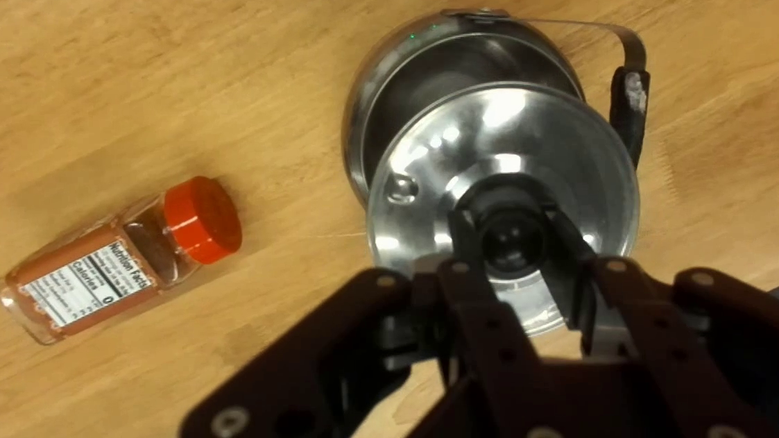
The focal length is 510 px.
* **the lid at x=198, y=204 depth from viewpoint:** 0.247 m.
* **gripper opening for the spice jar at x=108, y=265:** 0.044 m.
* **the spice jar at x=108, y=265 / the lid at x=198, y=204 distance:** 0.049 m.
